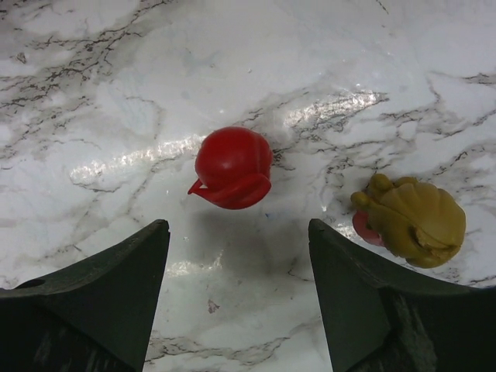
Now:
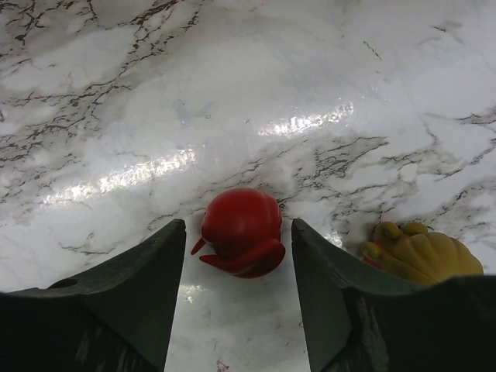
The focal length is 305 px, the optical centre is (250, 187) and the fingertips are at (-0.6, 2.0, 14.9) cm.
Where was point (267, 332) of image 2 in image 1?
[258, 276]
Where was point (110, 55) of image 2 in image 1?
[123, 2]
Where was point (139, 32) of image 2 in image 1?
out of view
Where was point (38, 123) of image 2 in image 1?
[56, 66]
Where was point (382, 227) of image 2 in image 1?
[374, 179]
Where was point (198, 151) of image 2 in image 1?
[201, 99]
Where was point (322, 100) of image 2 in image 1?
[325, 53]
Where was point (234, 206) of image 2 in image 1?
[225, 143]
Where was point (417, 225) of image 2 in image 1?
[408, 179]
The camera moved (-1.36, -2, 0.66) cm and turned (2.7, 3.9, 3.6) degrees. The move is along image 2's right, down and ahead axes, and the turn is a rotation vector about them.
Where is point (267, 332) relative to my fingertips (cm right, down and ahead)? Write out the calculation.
In image 1: (258, 276)
Lens distortion: small
Without the rotation = (258, 276) rotated by (-2.7, -3.9, -3.6) degrees = (243, 292)
Parallax in y = 292 - 332 = -40 px
Pixels from centre = 292 - 187 = 105 px
Depth = (focal length · move down - pixels from centre · move ahead) / parallax = (305 · (-2) - 105 · 0.66) / (-40) = (-610 - 69.3) / (-40) = -679.3 / (-40) = 17.0 cm
Right of the camera = (x - centre x) · depth / focal length = (267 - 250) · 17.0 / 305 = 0.9 cm
Down from the camera = (y - centre y) · depth / focal length = (332 - 187) · 17.0 / 305 = 8.1 cm
Offset = (right, down, depth) - fingertips = (0.9, 8.1, 17.0) - (-0.6, 2.0, 14.9) = (1.5, 6.1, 2.1) cm
Between the fingers? no
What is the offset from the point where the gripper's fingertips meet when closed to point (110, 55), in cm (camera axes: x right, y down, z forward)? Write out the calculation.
In image 1: (123, 2)
Lens distortion: small
Without the rotation = (123, 2) rotated by (-2.7, -3.9, -3.6) degrees = (91, 25)
Parallax in y = 25 - 55 = -30 px
Pixels from centre = 25 - 187 = -162 px
Depth = (focal length · move down - pixels from centre · move ahead) / parallax = (305 · (-2) - (-162) · 0.66) / (-30) = (-610 - (-106.92)) / (-30) = -503.08 / (-30) = 16.8 cm
Right of the camera ≈ -7.8 cm
Down from the camera ≈ -7.4 cm
Offset = (right, down, depth) - fingertips = (-7.8, -7.4, 16.8) - (-0.6, 2.0, 14.9) = (-7.2, -9.4, 1.9) cm
Between the fingers? no
